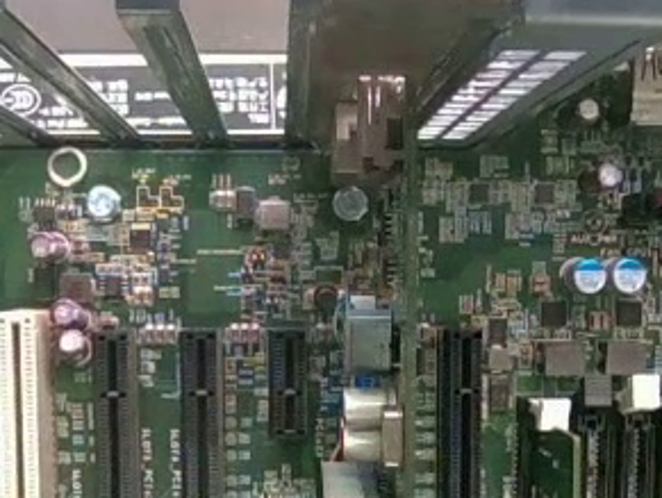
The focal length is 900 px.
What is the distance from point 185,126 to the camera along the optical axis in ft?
0.642

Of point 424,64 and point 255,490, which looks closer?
point 424,64

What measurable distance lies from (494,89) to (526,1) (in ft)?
0.133

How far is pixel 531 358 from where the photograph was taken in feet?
0.714

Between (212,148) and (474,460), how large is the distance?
0.319 feet

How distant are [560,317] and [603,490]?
4.4 cm

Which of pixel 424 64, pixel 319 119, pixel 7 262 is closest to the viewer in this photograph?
pixel 424 64

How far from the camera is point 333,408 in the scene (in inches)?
8.41

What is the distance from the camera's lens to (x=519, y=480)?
0.213 metres

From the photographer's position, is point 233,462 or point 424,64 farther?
point 233,462

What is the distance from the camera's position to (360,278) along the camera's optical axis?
216 mm

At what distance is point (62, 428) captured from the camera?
0.210 meters

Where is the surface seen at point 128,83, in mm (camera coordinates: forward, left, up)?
(153, 34, 27)

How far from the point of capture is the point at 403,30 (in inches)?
4.82

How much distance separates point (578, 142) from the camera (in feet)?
0.720

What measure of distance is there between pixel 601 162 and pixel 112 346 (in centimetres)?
12.5

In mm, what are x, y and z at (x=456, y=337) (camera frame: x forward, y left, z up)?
(215, -30, -22)
